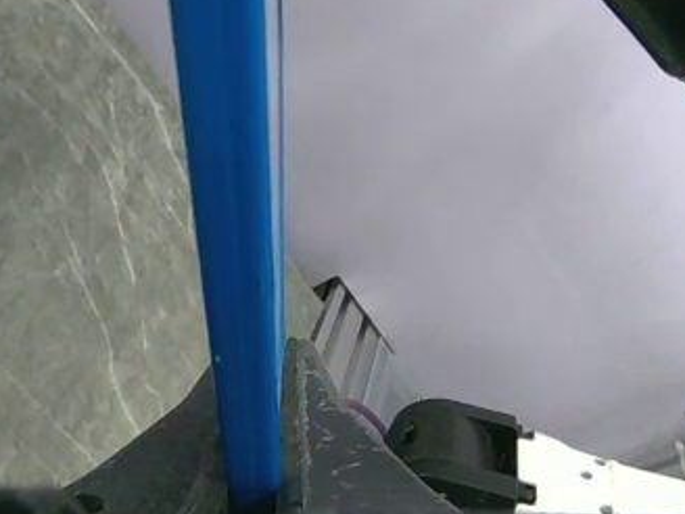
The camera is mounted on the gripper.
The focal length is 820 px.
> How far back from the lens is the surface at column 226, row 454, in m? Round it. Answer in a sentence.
The surface at column 226, row 454 sits 0.09 m from the camera.
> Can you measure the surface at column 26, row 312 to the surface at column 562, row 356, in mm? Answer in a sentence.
The real-world distance between the surface at column 26, row 312 and the surface at column 562, row 356 is approximately 496 mm.
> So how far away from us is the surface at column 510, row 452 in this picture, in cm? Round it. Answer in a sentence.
The depth of the surface at column 510, row 452 is 43 cm.
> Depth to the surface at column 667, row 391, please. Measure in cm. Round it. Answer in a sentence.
Along the camera's viewing axis, the surface at column 667, row 391 is 75 cm out.
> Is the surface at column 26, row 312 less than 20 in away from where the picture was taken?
yep
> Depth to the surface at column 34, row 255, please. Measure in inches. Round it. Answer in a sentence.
Along the camera's viewing axis, the surface at column 34, row 255 is 17 in out.
